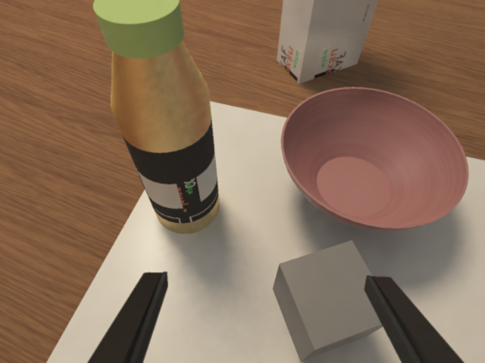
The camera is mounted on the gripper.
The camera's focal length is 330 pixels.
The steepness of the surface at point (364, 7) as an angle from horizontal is 90°.
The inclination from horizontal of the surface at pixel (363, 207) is 0°.
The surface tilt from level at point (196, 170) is 90°.
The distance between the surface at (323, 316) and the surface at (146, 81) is 12.7 centimeters.
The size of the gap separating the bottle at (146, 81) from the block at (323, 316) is 5.9 centimeters.
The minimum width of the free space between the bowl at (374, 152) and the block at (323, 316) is 0.9 centimeters.
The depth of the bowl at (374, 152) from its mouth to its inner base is 4.1 centimeters.
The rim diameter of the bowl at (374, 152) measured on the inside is 10.8 centimeters.
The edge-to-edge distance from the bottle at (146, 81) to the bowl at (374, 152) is 4.0 centimeters.
